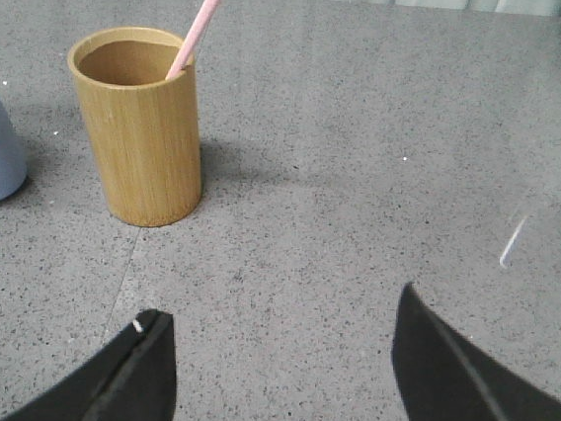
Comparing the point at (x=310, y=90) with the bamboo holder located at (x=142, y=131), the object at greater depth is the point at (x=310, y=90).
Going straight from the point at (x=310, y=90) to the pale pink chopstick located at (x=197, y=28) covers 26.5 centimetres.
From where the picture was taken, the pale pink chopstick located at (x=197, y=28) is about 29.3 centimetres away.
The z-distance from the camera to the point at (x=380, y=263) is 38.4 centimetres.
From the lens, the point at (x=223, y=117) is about 50.2 centimetres away.
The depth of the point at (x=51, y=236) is 38.4 centimetres.
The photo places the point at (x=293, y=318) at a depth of 34.6 centimetres.
